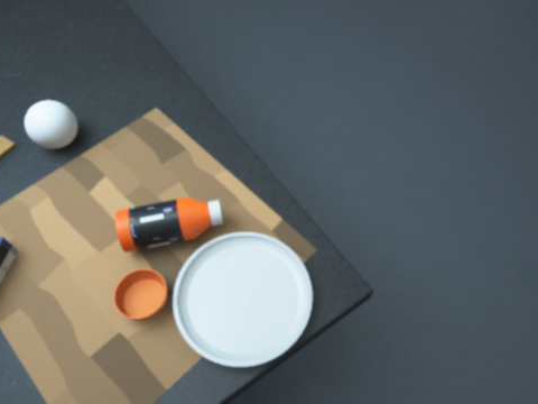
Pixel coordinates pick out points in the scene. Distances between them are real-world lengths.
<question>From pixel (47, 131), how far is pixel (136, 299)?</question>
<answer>approx. 265 mm</answer>
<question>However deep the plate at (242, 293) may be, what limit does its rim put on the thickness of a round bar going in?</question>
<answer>approx. 151 mm</answer>
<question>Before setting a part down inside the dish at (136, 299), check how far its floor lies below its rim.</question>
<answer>approx. 20 mm</answer>
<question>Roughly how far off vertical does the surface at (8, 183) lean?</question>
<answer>approx. 90 deg</answer>
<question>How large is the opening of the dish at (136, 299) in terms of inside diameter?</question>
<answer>approx. 57 mm</answer>
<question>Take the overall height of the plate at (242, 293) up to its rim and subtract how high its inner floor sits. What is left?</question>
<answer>approx. 9 mm</answer>
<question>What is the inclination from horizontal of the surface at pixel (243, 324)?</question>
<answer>approx. 0 deg</answer>
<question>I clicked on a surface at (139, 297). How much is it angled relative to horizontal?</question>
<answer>approx. 0 deg</answer>
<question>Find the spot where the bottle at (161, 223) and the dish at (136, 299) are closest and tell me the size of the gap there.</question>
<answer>approx. 28 mm</answer>
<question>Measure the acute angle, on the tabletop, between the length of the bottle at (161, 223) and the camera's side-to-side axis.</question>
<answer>approx. 13 deg</answer>
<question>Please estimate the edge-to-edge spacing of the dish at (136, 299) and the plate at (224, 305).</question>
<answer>approx. 7 mm</answer>
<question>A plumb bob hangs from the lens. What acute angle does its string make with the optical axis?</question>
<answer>approx. 32 deg</answer>
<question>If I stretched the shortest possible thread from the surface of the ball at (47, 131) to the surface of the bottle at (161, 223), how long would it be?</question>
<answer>approx. 155 mm</answer>
